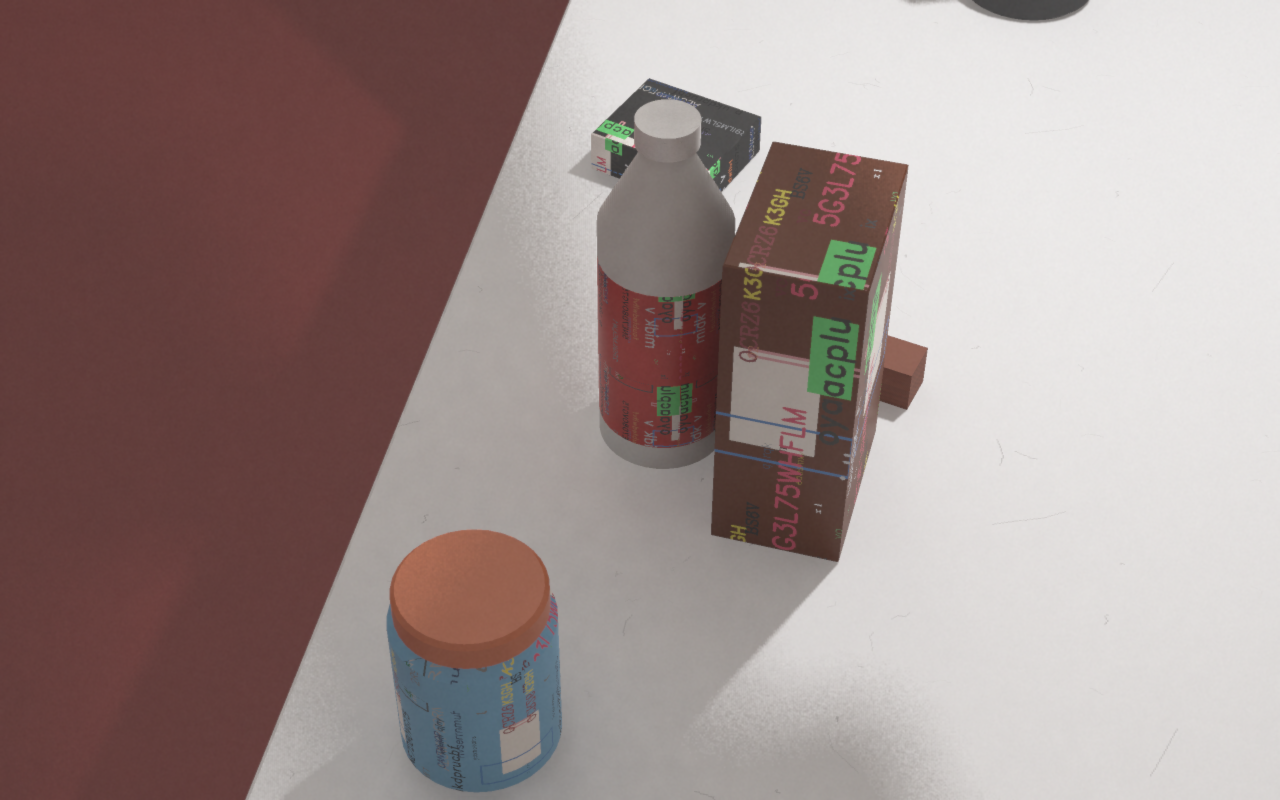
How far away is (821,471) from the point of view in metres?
0.888

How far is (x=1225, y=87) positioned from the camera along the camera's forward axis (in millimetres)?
1215

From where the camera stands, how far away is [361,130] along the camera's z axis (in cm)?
239.8

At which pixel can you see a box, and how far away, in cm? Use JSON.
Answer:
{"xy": [804, 347], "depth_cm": 84.0}

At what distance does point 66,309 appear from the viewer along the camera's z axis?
2.153 meters

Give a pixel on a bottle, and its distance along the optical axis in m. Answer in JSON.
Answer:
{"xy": [661, 294], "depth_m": 0.893}

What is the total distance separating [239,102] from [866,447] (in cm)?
165.8

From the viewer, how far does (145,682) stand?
70.01 inches

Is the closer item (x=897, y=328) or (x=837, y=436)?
(x=837, y=436)

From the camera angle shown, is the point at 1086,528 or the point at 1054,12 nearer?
the point at 1086,528

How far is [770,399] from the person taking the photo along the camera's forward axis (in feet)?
2.843

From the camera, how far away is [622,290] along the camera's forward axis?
90.0cm

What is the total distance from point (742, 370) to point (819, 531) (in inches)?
4.02

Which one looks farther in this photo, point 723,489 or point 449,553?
point 723,489

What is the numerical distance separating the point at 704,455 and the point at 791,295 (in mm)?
174

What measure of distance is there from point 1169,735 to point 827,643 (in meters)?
0.156

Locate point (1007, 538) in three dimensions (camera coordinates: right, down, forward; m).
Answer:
(0.178, 0.067, 0.939)

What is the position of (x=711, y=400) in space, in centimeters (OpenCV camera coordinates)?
(3.5, 0.0, 95.3)

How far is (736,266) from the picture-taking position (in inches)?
32.31
